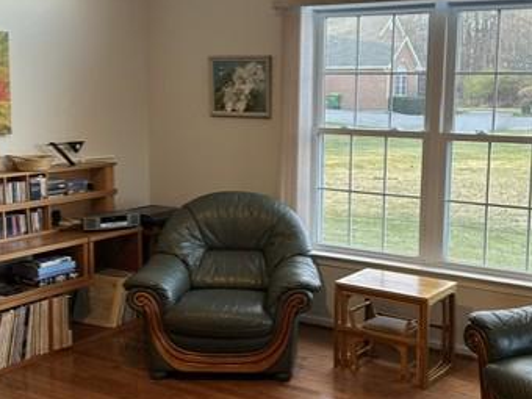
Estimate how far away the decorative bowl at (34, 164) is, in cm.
460.9
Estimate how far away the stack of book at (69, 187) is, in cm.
497.3
